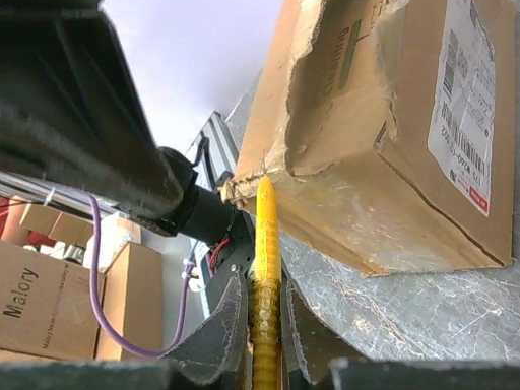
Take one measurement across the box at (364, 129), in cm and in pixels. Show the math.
Actual size ~ 17.5 cm
Opposite edges: (246, 129), (514, 131)
Apparent size = sqrt((514 - 246)**2 + (131 - 129)**2) = 268 px
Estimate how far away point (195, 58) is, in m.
0.680
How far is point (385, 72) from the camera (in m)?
0.171
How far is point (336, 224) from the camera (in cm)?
23.6
